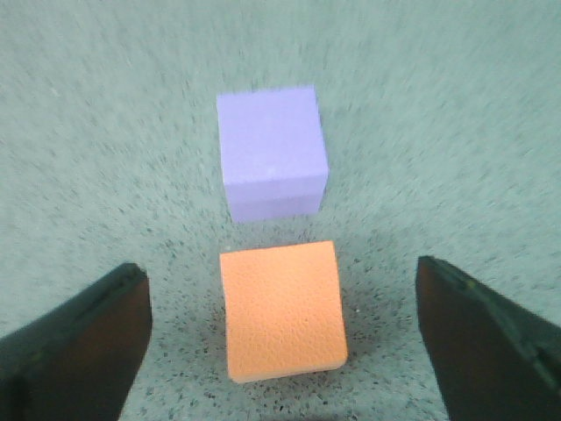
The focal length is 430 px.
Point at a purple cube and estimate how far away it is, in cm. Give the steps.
Position in the image: (275, 170)
Opposite edges: (221, 159), (324, 149)
Apparent size = √((324 - 221)² + (159 - 149)²) = 103 px
Actual size ≈ 6.1 cm
Depth = focal length · actual size / apparent size = 430 · 6.1 / 103 = 25.5 cm
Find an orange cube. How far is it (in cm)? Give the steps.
Position in the image: (285, 326)
Opposite edges: (274, 247), (289, 375)
Apparent size = √((289 - 274)² + (375 - 247)²) = 129 px
Actual size ≈ 6.1 cm
Depth = focal length · actual size / apparent size = 430 · 6.1 / 129 = 20.3 cm
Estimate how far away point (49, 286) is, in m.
0.275
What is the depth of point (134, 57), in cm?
35.7
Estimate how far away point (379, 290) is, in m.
0.277
